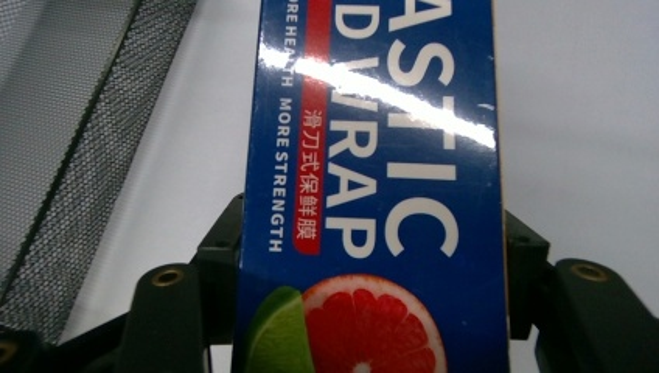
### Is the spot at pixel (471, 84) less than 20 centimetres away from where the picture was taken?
yes

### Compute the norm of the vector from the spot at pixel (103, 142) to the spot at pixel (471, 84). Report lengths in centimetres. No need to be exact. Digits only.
22

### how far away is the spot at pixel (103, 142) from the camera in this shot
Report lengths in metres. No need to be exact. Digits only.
0.21

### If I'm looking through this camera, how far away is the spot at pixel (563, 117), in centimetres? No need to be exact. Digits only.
22

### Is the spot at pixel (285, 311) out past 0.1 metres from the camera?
no

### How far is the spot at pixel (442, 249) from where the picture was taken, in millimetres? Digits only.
64

